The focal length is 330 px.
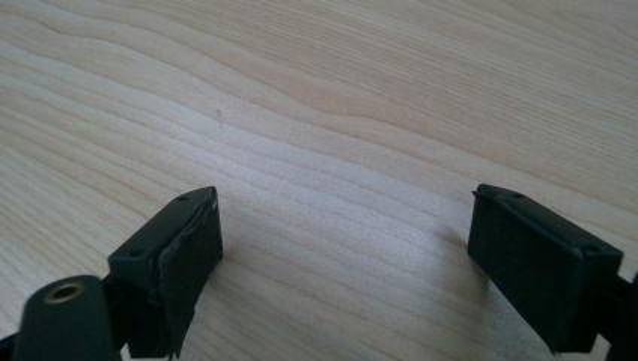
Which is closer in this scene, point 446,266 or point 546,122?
point 446,266

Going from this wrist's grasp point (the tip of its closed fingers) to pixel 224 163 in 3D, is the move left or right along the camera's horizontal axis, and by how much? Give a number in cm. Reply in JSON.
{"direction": "left", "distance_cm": 4.3}

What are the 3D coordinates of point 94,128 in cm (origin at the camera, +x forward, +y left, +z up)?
(12.5, 8.7, 2.0)

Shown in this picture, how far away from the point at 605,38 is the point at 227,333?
201mm

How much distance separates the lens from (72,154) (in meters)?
0.120

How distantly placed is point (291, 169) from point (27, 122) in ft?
0.347

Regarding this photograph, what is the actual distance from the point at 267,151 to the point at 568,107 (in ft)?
0.398

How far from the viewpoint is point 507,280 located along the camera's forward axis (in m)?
0.075

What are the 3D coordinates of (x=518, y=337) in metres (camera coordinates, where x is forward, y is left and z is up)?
(0.091, -0.056, -0.044)

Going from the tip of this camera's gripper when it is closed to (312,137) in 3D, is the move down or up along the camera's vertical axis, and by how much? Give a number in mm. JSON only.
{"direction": "up", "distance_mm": 23}

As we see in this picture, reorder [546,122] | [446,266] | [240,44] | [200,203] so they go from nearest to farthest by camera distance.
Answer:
[200,203]
[446,266]
[546,122]
[240,44]

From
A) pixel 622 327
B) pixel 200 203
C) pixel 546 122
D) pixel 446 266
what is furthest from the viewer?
pixel 546 122

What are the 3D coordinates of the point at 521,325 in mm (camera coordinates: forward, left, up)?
(93, -58, -42)

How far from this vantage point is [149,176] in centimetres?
11.5

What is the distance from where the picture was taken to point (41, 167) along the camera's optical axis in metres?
0.117

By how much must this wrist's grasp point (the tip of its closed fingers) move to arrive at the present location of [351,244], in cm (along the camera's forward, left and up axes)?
(-0.9, -0.2, -1.4)

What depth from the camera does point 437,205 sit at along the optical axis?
0.361 feet

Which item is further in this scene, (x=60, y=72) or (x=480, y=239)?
(x=60, y=72)

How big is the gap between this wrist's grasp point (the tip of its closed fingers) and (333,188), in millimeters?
5

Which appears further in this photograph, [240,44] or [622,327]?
[240,44]

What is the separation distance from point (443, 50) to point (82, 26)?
0.169 meters

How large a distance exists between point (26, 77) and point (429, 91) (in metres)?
0.170

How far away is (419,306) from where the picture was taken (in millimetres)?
95

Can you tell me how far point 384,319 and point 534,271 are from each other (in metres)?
0.043

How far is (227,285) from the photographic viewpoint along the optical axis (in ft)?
0.321

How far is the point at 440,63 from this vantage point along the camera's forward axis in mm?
142

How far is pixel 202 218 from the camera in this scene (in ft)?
0.245
